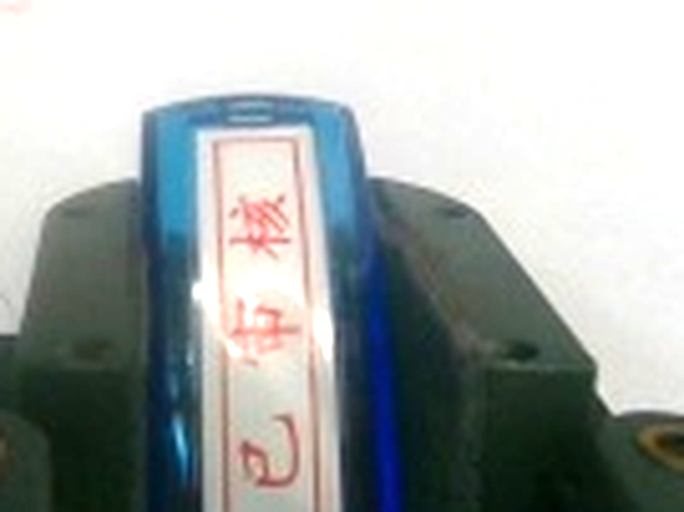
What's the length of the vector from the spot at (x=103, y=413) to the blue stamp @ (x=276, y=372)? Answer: 1.6 centimeters
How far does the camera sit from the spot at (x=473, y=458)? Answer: 7.8 centimeters
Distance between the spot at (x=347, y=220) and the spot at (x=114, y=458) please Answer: 2.9 centimeters
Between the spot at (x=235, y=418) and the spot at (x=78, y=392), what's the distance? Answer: 1.5 centimeters
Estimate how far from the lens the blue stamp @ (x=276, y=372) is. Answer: 8.6 centimeters
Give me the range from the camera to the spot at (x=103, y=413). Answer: 7.3 centimeters
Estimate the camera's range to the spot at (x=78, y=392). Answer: 7.3 centimeters
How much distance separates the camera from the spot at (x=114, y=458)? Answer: 7.4 centimeters
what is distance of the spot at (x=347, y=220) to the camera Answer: 9.1 centimeters
